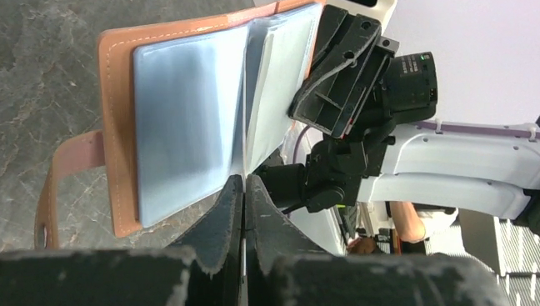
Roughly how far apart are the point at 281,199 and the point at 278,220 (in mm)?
414

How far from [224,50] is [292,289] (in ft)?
0.449

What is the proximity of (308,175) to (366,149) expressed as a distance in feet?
0.329

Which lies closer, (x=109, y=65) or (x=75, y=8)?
(x=109, y=65)

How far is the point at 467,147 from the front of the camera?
1.294 ft

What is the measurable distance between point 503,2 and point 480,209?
1.240 ft

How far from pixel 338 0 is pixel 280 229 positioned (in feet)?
0.948

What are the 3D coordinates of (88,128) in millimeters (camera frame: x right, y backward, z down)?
(-135, -259, -18)

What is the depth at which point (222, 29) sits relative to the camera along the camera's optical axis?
15.0 centimetres

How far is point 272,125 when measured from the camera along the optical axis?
22.4 cm

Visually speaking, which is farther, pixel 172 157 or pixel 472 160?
pixel 472 160

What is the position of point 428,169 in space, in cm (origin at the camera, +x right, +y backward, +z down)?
(18.2, -42.5, 1.9)

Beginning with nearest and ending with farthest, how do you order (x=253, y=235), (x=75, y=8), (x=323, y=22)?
1. (x=253, y=235)
2. (x=75, y=8)
3. (x=323, y=22)

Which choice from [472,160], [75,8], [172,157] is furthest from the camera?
[472,160]

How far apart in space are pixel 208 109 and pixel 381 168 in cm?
31.8

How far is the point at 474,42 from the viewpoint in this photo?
0.641m

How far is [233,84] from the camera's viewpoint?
17.2 centimetres

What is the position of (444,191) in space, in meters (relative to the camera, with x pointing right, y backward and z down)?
(0.207, -0.442, 0.045)

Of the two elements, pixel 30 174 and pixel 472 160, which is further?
pixel 472 160

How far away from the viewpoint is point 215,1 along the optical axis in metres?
0.490

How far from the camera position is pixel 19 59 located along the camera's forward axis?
0.699 ft

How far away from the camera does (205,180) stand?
0.187m

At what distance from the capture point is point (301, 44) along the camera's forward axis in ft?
0.686
